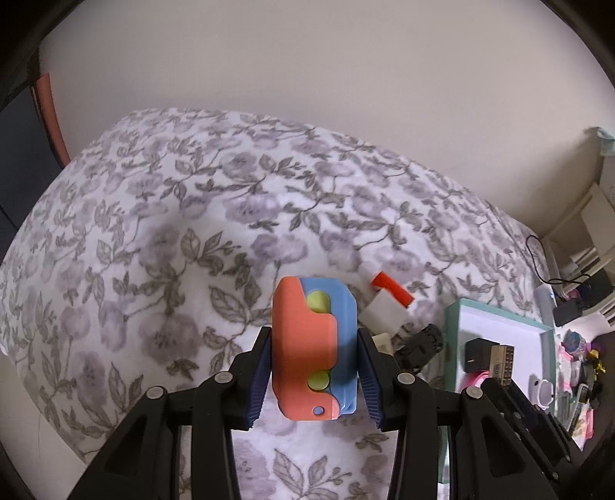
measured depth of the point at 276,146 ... 15.1 inches.
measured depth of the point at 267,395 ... 7.9 inches.
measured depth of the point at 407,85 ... 12.9 inches.
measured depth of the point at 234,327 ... 9.0 inches.
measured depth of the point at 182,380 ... 7.5 inches.
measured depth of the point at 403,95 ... 13.6 inches.
